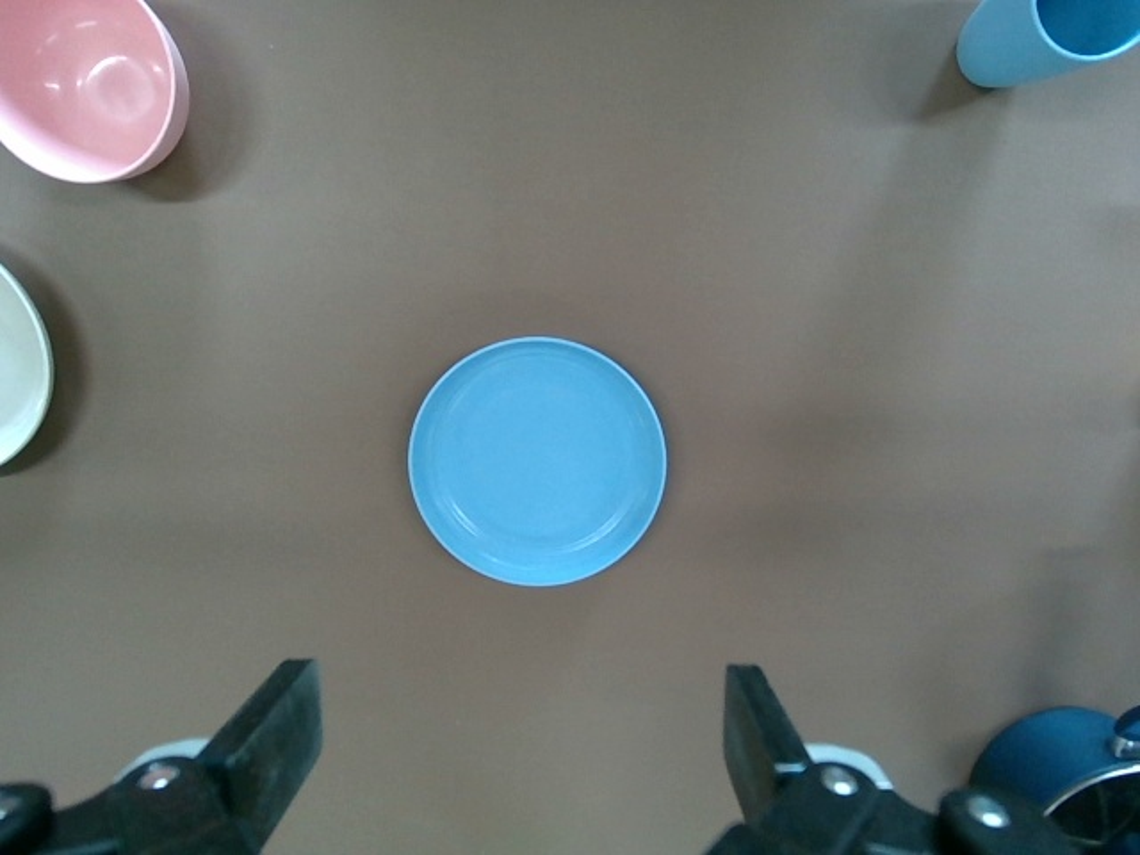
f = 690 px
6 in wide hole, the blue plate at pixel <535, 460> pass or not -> No
